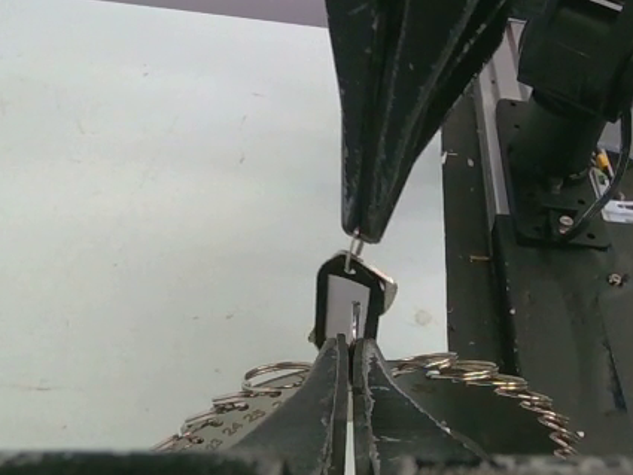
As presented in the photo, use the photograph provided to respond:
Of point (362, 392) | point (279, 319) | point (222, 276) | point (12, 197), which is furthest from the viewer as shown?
point (12, 197)

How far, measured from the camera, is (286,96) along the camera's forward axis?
56.4cm

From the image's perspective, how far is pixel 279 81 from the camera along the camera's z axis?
1.919 feet

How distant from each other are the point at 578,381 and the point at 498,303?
0.08 meters

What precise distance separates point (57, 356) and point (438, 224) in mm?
275

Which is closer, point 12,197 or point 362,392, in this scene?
point 362,392

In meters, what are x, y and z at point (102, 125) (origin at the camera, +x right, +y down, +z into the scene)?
(-0.181, -0.094, 0.513)

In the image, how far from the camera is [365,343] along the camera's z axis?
139 mm

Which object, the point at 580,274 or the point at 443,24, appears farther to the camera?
the point at 580,274

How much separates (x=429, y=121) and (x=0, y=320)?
301 mm

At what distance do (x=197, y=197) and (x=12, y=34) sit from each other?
32.8 cm

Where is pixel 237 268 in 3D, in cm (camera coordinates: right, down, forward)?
(-5.2, 2.2, 39.6)

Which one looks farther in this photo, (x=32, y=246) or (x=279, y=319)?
(x=32, y=246)

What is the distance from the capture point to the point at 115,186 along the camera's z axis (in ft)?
1.49

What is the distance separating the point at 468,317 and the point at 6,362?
0.28 meters

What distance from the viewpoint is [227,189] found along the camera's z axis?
0.46m

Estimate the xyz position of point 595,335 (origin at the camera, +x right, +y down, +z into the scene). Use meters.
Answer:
(0.180, 0.063, 0.359)

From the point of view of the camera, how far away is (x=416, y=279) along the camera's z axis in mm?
399

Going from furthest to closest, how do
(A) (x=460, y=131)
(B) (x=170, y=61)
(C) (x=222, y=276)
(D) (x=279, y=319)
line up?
(B) (x=170, y=61) > (A) (x=460, y=131) > (C) (x=222, y=276) > (D) (x=279, y=319)

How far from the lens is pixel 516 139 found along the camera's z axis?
1.606ft

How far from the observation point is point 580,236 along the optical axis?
0.42m

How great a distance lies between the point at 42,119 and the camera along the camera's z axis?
514 millimetres

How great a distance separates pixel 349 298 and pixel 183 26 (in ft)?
1.84
